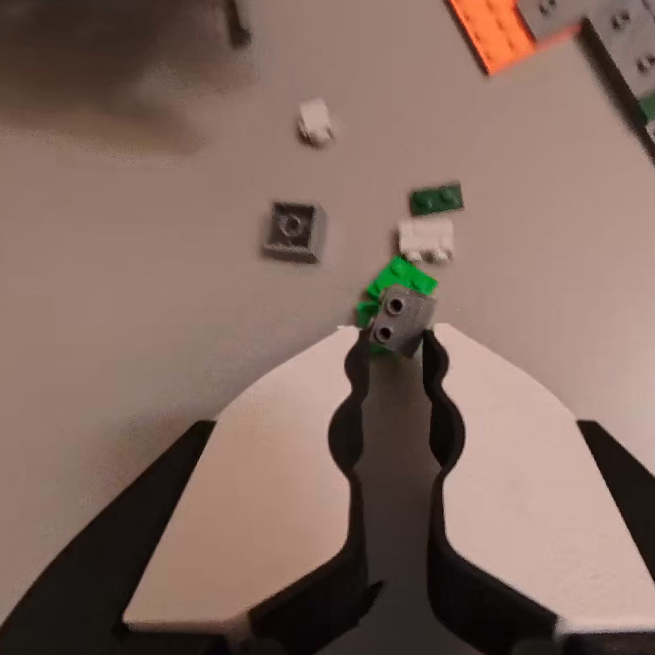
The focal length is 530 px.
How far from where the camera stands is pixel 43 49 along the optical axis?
0.733ft

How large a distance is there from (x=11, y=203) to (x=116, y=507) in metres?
0.170

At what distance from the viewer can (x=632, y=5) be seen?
0.158m

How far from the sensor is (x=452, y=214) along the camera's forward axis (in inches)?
6.61

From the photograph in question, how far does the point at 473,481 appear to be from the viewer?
0.078m

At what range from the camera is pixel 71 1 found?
22.4 centimetres

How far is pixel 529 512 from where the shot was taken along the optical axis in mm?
72

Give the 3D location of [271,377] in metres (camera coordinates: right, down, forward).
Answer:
(-0.010, 0.011, 0.108)

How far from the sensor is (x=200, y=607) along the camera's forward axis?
0.065m

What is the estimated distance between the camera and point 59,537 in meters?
0.183

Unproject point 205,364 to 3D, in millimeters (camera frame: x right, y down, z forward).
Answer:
(-38, 13, 181)

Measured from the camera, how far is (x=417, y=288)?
0.161 meters

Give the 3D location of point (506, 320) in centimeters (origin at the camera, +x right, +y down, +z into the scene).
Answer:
(5.6, -0.1, 15.7)
